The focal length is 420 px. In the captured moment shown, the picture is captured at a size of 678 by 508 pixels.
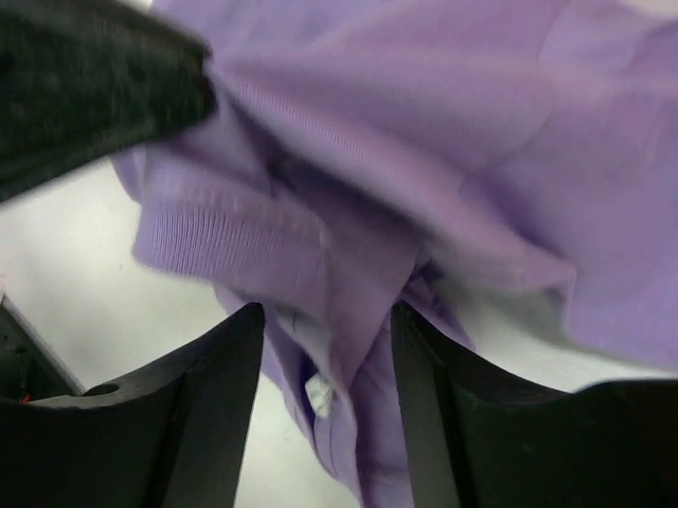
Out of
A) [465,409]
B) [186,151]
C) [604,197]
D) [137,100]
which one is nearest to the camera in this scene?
[465,409]

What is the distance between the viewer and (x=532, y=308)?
21.9cm

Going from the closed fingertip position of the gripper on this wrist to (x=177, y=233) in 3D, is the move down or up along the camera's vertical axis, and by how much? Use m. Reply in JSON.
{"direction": "up", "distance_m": 0.025}

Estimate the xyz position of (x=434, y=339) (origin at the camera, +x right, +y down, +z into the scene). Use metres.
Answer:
(0.024, 0.021, 0.106)

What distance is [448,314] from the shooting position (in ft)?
0.783

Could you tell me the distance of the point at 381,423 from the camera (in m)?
0.228

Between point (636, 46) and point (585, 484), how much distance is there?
0.821 ft

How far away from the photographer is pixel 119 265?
0.395m

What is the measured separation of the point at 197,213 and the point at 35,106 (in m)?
0.040

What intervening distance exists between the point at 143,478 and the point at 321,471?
22.5cm

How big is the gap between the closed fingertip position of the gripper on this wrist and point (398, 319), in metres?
0.032

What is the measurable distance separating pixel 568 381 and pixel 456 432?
17.7 centimetres

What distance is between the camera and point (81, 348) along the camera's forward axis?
0.403 m

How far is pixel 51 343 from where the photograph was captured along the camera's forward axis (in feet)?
1.410

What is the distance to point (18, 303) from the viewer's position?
47.5 cm

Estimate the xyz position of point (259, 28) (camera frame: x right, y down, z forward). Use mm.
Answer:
(-52, -145, 262)

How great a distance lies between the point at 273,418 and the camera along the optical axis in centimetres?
28.4

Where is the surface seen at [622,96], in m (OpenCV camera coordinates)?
(0.133, -0.076, 0.196)

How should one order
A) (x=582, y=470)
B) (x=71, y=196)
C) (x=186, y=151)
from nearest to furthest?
(x=582, y=470) < (x=186, y=151) < (x=71, y=196)

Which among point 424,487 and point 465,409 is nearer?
point 465,409

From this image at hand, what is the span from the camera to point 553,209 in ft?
0.677

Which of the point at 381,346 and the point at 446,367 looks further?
the point at 381,346

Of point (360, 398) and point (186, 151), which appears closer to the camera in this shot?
point (186, 151)

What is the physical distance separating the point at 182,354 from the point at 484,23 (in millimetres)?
212

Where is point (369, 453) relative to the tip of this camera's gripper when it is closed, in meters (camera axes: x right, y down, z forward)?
(0.021, 0.090, 0.082)

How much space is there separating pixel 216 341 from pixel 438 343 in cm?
5.5

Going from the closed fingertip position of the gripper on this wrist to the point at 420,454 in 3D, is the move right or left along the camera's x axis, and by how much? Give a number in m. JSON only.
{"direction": "right", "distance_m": 0.022}
